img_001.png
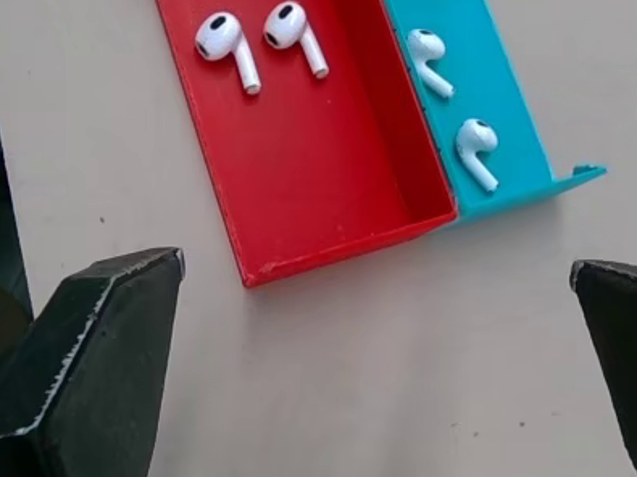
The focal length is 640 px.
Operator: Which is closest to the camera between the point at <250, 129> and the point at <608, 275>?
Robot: the point at <608, 275>
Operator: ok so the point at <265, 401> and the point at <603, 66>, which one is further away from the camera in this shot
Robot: the point at <603, 66>
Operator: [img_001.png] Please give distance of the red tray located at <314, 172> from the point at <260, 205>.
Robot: about 0.025 metres
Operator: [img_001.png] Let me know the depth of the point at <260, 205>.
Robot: about 0.230 metres
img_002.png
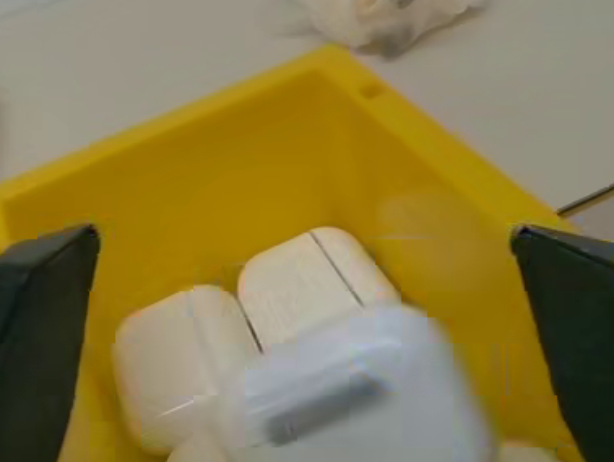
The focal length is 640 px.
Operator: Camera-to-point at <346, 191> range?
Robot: about 0.192 metres
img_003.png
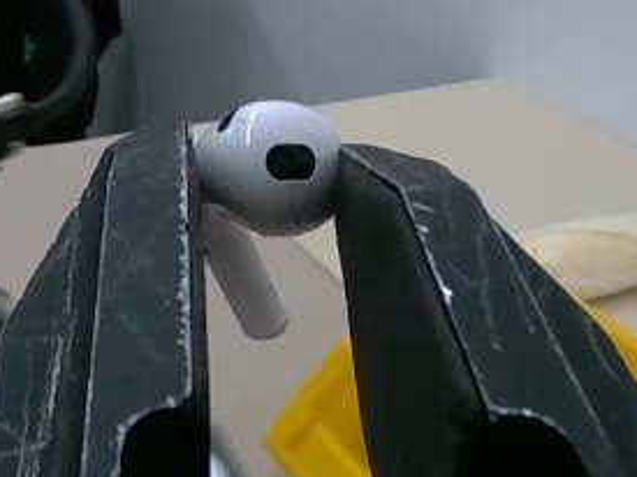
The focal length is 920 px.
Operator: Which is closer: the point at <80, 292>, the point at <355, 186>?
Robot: the point at <80, 292>
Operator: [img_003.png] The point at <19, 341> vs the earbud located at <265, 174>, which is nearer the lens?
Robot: the point at <19, 341>
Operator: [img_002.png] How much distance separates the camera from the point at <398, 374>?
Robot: about 0.139 metres
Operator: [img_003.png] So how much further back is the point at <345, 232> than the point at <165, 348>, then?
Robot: about 0.034 metres
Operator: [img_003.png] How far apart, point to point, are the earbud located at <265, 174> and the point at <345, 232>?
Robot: about 0.010 metres
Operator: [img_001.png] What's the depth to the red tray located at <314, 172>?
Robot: about 0.240 metres
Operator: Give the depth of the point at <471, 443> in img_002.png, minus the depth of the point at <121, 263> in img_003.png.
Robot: 0.065 metres
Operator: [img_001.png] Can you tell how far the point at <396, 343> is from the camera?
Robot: about 0.236 metres
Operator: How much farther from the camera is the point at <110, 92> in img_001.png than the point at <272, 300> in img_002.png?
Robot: 0.034 metres
